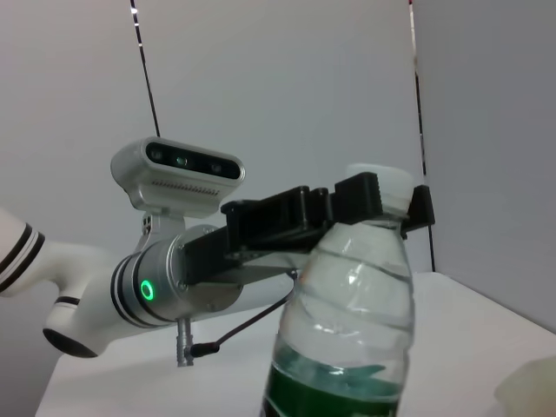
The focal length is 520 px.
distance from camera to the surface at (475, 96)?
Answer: 681 mm.
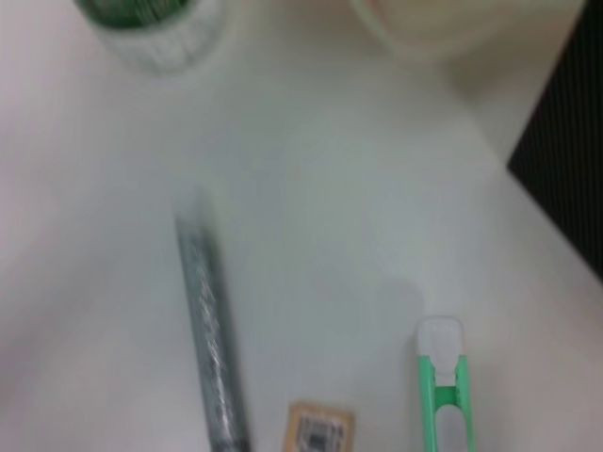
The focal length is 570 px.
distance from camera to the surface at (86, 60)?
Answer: 263 mm.
